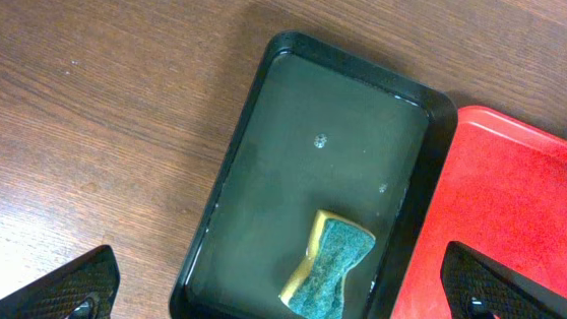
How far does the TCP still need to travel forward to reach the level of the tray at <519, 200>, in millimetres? 218 millimetres
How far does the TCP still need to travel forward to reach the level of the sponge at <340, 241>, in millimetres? 159 millimetres
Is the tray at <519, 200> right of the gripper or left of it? right
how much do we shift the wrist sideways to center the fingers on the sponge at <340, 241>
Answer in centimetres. right by 5.3 centimetres
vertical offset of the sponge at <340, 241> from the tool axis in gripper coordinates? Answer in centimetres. down by 13.8 centimetres
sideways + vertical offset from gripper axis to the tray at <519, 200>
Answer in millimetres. right by 255 millimetres, down by 136 millimetres
